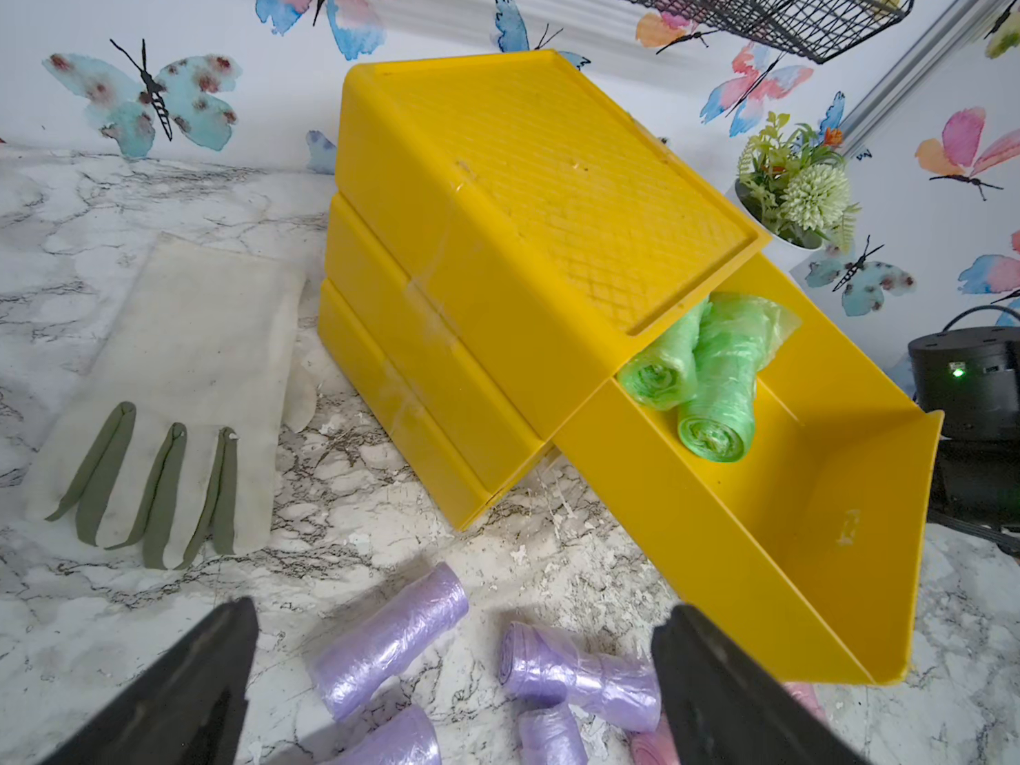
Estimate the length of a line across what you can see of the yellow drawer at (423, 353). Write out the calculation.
Real size ≈ 20.1 cm
Endpoints: (327, 237), (523, 475)
Apparent size = sqrt((523 - 327)^2 + (475 - 237)^2) = 308 px
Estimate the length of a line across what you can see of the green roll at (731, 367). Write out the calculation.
Real size ≈ 9.8 cm
Endpoints: (697, 454), (760, 297)
Apparent size = sqrt((760 - 697)^2 + (454 - 297)^2) = 169 px
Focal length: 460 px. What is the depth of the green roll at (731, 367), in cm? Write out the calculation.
Distance from the camera = focal length * real size / apparent size = 460 * 9.8 / 169 = 26.7 cm
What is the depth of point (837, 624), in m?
0.194
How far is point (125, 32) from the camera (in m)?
0.384
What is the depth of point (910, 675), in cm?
41.2
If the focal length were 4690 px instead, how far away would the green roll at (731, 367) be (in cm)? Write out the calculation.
Distance from the camera = focal length * real size / apparent size = 4690 * 9.8 / 169 = 272.0 cm
